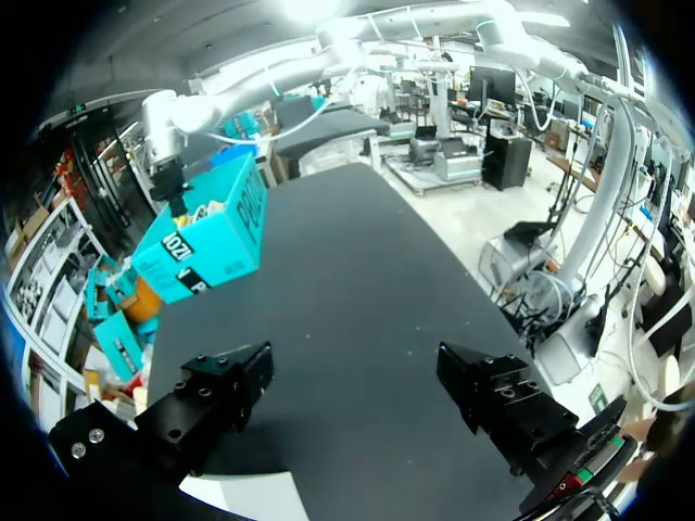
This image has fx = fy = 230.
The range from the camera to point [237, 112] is 437 mm.
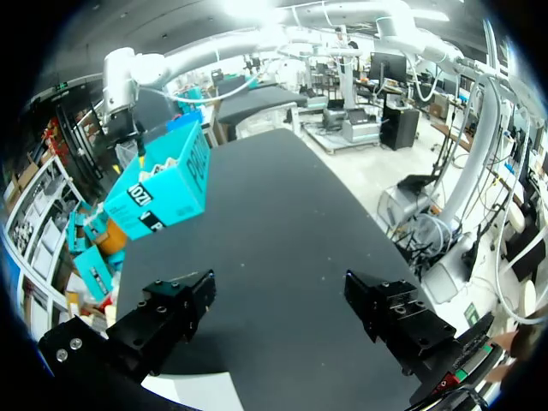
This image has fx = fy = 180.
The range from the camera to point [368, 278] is 88 mm.
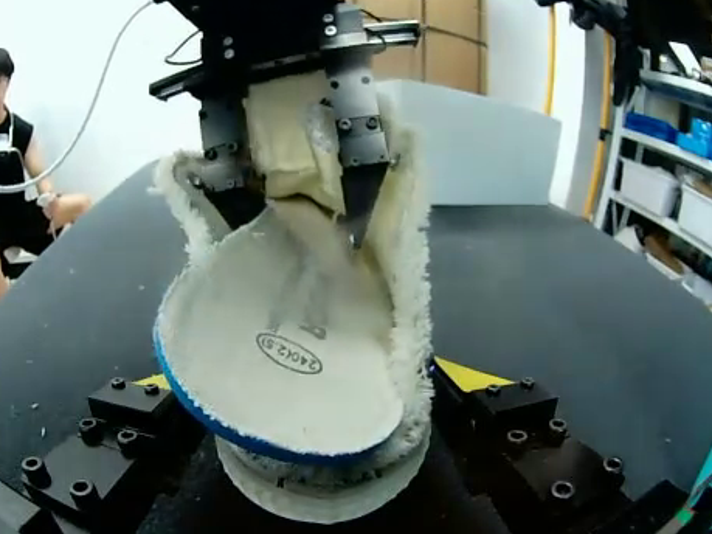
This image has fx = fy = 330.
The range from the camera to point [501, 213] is 390 mm.
